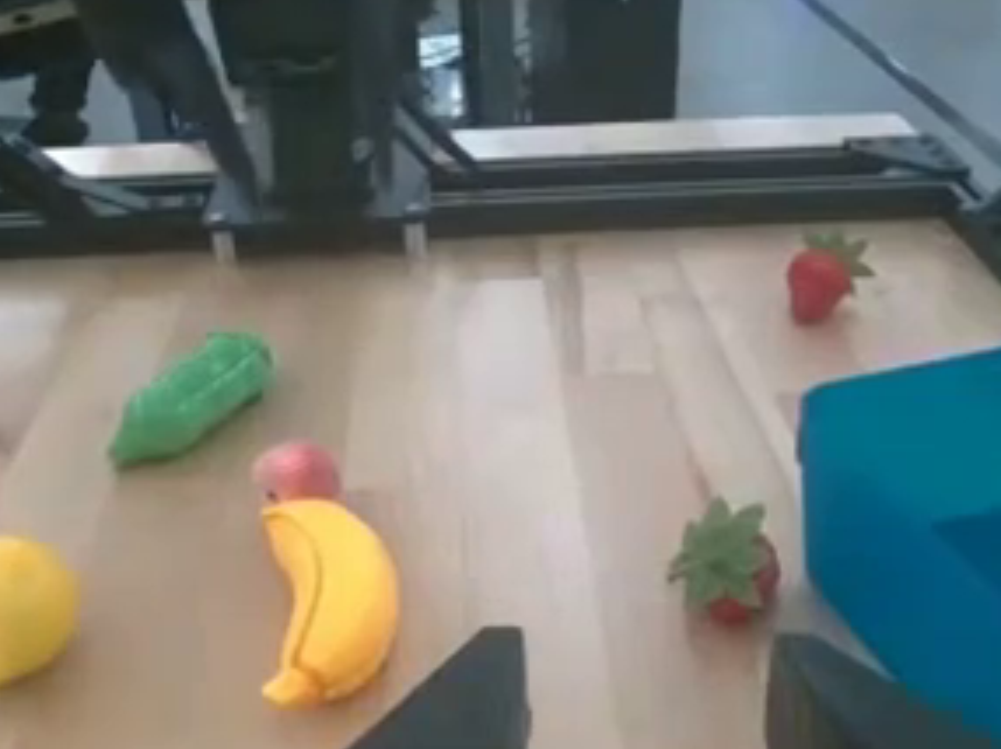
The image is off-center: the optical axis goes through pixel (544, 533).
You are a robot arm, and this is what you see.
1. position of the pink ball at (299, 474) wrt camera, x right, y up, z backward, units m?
(-0.090, 0.019, -0.429)
